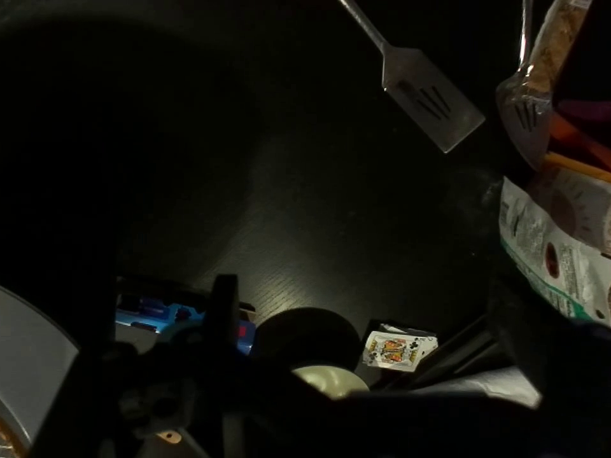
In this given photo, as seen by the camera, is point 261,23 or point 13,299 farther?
point 261,23

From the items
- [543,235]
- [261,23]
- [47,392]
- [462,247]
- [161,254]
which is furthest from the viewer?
[462,247]

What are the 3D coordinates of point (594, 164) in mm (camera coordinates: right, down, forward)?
(343, -77, 578)

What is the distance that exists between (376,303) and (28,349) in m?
0.46

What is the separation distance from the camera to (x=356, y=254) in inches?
23.60

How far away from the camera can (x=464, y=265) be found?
62.9 centimetres

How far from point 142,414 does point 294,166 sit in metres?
0.44

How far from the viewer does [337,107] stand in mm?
512

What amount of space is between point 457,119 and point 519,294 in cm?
42.5

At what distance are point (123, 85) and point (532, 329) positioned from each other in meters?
0.45

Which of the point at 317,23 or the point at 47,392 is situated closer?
the point at 47,392

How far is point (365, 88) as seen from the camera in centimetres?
50.7

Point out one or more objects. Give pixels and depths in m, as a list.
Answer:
- worktop (314, 210): 0.564 m
- bowl (332, 381): 0.665 m

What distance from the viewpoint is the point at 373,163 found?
54.7cm

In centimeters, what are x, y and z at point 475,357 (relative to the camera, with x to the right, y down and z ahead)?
(24.0, 18.3, 67.5)

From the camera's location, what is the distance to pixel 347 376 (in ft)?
2.14

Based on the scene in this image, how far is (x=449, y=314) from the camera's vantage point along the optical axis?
0.66 meters

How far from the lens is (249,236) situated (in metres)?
0.57
